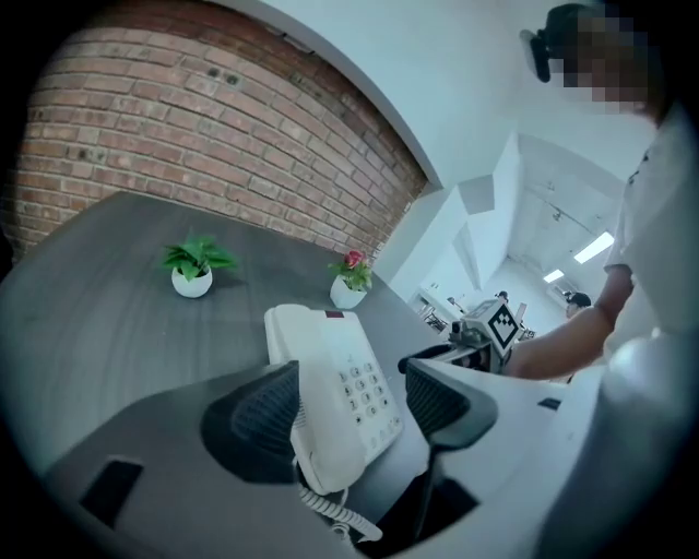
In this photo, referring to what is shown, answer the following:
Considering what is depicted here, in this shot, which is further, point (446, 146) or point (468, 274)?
point (468, 274)

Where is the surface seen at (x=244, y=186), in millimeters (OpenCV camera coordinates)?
(-375, -337, 479)

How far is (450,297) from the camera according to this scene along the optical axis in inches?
113.10

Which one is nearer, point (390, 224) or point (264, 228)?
point (264, 228)

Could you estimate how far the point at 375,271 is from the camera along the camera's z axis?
1064 mm

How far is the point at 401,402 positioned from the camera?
10.55 inches

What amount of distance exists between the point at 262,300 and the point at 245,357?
12.8 cm

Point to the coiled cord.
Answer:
(331,508)

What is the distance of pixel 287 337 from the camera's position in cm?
16.7

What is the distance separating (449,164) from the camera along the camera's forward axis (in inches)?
28.23

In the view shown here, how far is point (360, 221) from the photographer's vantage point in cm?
85.0

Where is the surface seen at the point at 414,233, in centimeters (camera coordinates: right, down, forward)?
(38.1, -28.4, 92.0)

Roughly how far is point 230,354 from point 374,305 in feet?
1.527

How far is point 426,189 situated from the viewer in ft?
2.961

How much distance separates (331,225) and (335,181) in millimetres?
205

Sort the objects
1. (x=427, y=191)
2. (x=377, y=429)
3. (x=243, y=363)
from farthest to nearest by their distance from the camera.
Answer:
(x=427, y=191)
(x=243, y=363)
(x=377, y=429)

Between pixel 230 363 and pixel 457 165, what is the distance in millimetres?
1264

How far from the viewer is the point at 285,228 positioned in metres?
0.665
